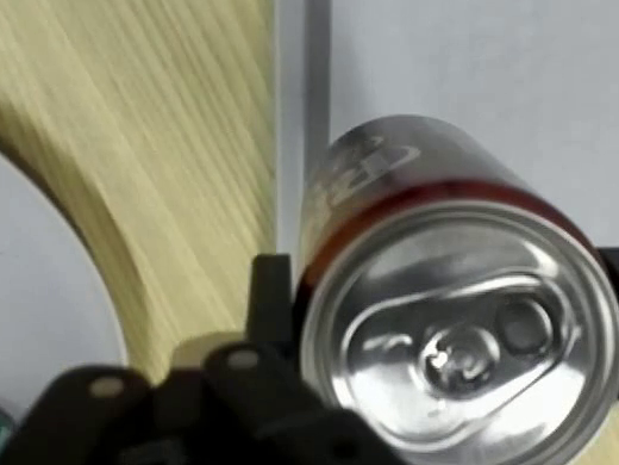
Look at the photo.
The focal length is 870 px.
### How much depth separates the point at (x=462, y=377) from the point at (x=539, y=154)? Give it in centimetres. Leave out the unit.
17

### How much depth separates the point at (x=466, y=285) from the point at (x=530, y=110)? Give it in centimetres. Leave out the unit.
17

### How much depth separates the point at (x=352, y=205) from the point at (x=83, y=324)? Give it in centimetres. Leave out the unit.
18

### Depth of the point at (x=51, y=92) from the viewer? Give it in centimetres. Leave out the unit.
31

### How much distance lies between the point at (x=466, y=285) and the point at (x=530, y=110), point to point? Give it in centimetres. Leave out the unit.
19

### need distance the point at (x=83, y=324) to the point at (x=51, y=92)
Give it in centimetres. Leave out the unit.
9

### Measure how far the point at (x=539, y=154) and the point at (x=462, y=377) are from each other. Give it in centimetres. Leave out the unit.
19

